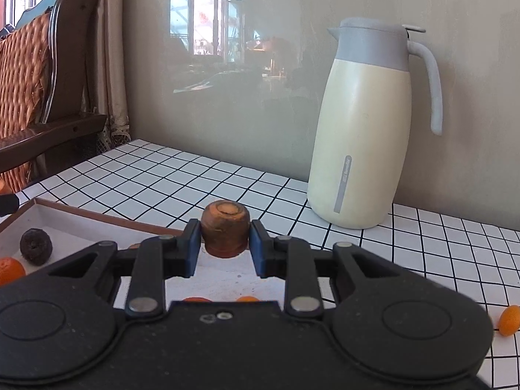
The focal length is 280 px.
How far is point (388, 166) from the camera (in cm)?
30.0
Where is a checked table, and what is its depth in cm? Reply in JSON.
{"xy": [165, 176], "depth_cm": 47.8}
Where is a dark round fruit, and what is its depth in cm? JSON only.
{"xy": [35, 246], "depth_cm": 24.8}
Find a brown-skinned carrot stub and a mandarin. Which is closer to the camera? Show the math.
Brown-skinned carrot stub: pixel (225, 227), depth: about 12.9 cm
Mandarin: pixel (7, 271), depth: about 19.6 cm
Depths: 12.9 < 19.6
Answer: brown-skinned carrot stub
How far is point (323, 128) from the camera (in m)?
0.341
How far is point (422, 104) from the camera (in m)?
0.350
